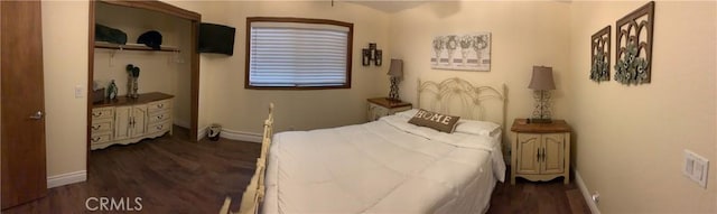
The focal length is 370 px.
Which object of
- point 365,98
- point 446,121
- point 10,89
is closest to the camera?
point 10,89

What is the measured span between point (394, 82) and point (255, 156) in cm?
219

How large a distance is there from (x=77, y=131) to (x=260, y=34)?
7.80 feet

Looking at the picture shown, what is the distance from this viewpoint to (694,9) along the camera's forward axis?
1322mm

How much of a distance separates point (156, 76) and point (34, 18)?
9.54ft

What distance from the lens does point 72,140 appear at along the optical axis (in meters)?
3.24

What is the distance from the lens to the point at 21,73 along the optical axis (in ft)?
8.78

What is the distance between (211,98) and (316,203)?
387 centimetres

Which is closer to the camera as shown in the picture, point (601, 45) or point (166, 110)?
point (601, 45)

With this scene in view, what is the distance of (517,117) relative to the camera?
4078mm

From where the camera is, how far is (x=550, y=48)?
384 cm

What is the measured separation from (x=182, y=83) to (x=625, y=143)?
566 centimetres

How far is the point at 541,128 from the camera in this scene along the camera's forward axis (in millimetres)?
3520

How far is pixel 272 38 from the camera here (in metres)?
4.97

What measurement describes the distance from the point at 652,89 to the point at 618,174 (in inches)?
29.0

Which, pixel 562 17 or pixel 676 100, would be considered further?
pixel 562 17

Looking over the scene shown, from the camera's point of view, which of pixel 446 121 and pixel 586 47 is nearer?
pixel 586 47

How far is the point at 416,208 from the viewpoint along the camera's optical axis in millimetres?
1792

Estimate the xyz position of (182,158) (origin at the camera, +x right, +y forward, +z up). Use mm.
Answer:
(-2019, 4207, -590)

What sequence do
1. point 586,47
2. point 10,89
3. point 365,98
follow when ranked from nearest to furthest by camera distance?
point 10,89
point 586,47
point 365,98

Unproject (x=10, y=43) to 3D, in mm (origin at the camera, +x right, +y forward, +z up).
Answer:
(-2442, 2580, 448)

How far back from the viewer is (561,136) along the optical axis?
347 centimetres

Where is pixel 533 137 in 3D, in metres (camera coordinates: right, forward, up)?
(1.66, 3.48, -0.29)
